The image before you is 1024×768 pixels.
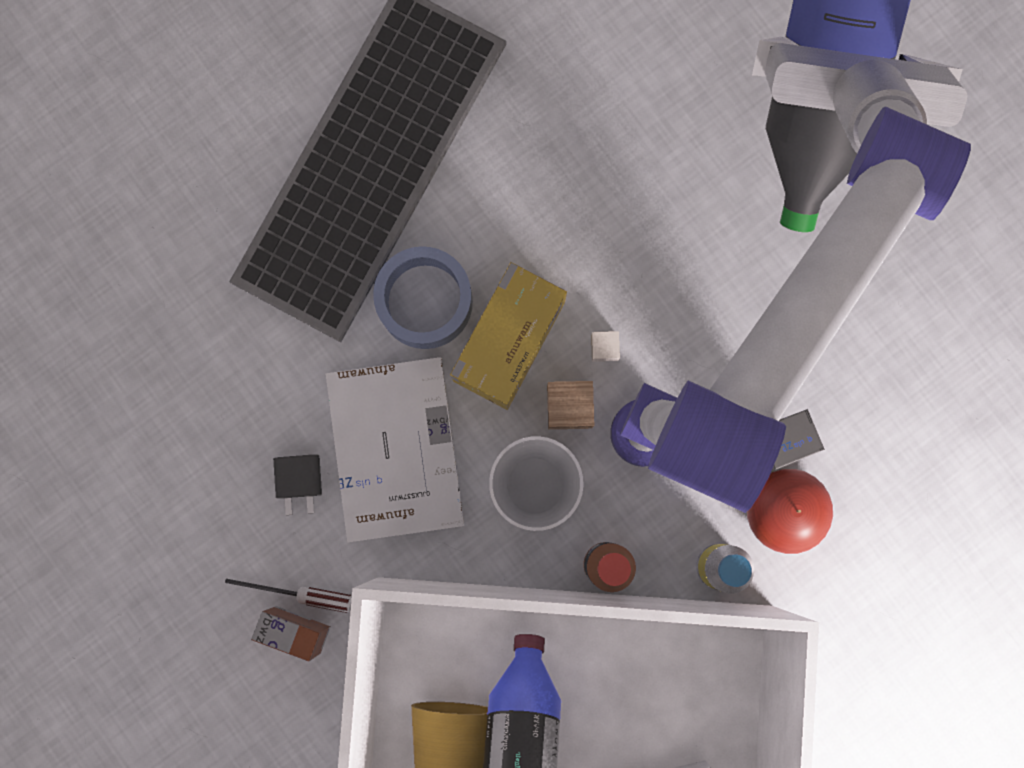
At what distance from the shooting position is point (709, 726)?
140.8 cm

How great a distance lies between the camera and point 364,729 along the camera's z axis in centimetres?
130.5

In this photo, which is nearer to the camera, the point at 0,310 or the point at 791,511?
the point at 791,511

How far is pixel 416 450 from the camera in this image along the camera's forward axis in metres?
1.422

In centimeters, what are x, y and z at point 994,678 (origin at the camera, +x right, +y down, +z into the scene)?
(48.4, 29.5, 141.4)

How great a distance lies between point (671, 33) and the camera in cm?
147.9

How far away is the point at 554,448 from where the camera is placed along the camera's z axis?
134.7cm

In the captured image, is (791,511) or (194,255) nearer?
(791,511)

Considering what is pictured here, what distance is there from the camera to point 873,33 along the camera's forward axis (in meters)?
1.071

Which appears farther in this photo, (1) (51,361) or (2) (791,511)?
(1) (51,361)

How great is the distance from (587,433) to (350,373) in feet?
0.816

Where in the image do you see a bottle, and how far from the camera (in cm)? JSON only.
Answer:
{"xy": [609, 566], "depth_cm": 130.0}

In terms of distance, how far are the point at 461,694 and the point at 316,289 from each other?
435 mm

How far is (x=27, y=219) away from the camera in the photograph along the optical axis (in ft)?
4.803

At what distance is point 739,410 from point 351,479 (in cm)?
74.5

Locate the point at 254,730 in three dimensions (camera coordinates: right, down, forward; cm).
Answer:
(-25.8, 34.7, 141.4)

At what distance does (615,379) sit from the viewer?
144.5cm

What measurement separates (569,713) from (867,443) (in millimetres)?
407

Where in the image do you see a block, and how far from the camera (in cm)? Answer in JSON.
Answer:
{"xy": [605, 346], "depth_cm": 142.1}
